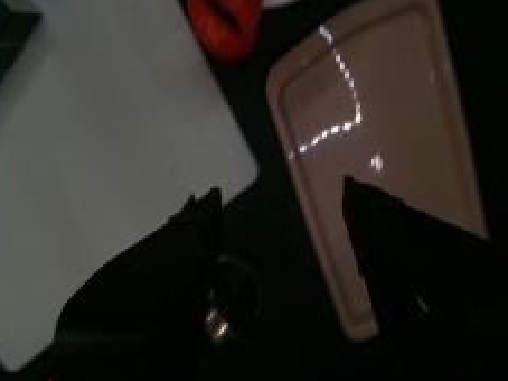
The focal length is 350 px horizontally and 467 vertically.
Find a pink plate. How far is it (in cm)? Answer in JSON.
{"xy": [377, 122], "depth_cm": 28.2}
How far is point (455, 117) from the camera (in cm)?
28.0
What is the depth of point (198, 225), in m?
0.11
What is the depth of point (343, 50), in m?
0.27
